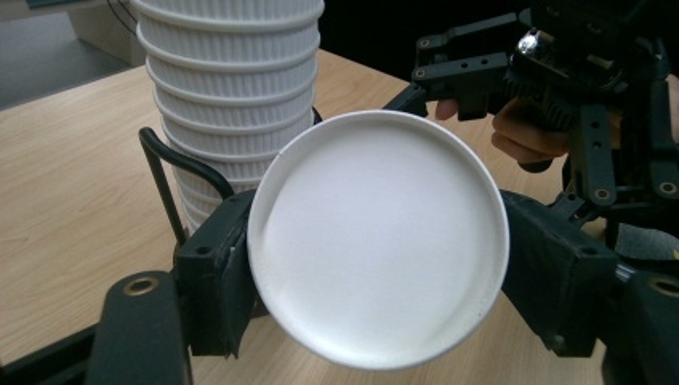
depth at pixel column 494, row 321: 10.5 in
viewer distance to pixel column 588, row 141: 5.8 in
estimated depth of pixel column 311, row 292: 3.1 in
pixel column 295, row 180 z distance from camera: 3.2 in
